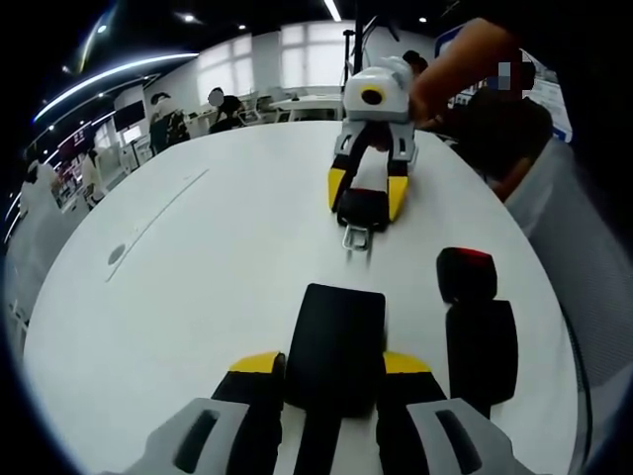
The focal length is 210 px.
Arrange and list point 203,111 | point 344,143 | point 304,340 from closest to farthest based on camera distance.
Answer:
point 304,340, point 344,143, point 203,111

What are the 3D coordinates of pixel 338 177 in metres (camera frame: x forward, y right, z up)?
(0.225, 0.013, 0.085)

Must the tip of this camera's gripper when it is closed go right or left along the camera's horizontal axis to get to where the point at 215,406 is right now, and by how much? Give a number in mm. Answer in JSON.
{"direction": "left", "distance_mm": 44}

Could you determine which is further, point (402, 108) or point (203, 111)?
point (203, 111)

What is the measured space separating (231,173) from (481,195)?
1.448 ft

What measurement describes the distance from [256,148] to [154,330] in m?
0.44

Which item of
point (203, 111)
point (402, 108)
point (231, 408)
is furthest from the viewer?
point (203, 111)

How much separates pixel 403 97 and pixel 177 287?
1.013 ft

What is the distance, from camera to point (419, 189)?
0.899ft

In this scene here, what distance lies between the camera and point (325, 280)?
0.17 meters

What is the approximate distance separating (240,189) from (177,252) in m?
0.14

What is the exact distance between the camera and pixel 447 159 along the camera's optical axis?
386 millimetres

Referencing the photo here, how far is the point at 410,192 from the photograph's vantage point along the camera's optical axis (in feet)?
0.88

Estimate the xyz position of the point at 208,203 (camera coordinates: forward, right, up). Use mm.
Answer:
(265, -174, 73)

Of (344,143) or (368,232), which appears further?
(344,143)

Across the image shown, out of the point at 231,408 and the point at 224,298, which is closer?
the point at 231,408

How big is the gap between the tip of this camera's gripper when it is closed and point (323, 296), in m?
0.03

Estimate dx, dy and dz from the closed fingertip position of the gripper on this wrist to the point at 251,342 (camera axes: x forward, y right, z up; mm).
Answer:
(15, -56, -4)

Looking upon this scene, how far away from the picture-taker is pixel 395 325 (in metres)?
0.14

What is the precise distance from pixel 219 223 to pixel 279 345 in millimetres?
171

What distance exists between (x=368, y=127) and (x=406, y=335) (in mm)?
243

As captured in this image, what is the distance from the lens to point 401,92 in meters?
0.17

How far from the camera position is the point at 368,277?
0.555 ft

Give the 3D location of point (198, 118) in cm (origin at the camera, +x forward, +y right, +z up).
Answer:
(237.6, -207.6, 217.8)

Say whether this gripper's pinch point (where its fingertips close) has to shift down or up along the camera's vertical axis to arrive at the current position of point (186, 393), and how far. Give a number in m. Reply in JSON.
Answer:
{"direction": "down", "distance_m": 0.041}

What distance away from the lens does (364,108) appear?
200 millimetres

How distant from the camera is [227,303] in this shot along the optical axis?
153mm
